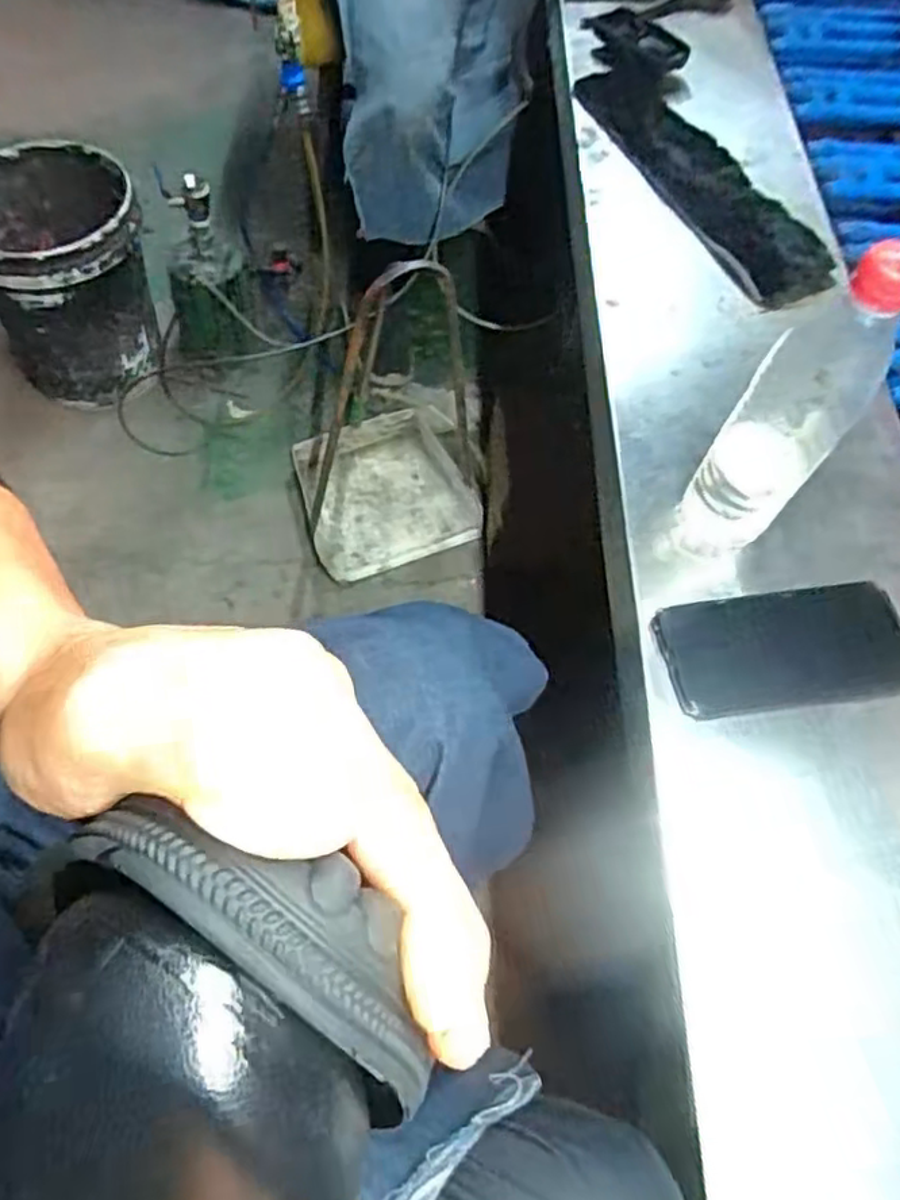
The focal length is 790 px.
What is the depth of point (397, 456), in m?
1.48
